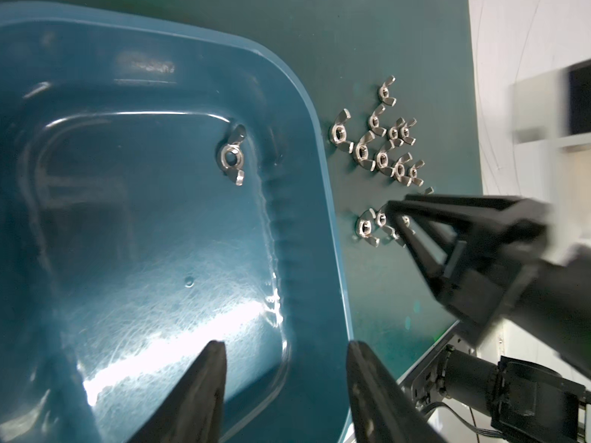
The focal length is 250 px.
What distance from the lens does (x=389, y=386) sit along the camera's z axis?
0.235 feet

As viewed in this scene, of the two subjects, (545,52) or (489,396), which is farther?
(545,52)

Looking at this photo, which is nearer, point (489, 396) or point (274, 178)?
point (274, 178)

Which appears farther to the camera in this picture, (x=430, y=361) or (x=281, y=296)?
(x=430, y=361)

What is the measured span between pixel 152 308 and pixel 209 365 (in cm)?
10.0

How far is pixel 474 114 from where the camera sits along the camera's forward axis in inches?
19.74

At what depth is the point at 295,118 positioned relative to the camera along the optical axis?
0.532ft

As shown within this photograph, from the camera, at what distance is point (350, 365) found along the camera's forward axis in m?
0.092

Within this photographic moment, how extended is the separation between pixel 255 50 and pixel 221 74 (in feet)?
0.095

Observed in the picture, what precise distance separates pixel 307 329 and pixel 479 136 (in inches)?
22.50

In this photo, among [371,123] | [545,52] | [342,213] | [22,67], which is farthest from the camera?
[545,52]

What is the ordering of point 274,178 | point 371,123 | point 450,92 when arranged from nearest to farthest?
point 274,178
point 371,123
point 450,92

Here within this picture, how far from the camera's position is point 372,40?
0.296 m

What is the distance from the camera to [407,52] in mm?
346

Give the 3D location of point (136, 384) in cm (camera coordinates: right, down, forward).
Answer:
(-9.6, 9.2, 15.2)

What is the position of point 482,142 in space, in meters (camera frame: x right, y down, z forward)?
(0.397, -0.158, 0.543)

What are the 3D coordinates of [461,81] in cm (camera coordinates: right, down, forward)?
(30.0, -23.8, 45.9)

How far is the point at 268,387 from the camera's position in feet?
0.677

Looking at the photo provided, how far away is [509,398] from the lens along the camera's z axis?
0.316m

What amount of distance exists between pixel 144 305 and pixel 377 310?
243 millimetres

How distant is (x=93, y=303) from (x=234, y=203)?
0.100 metres

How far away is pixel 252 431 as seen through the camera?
187 millimetres

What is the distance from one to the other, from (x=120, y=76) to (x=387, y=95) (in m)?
0.285
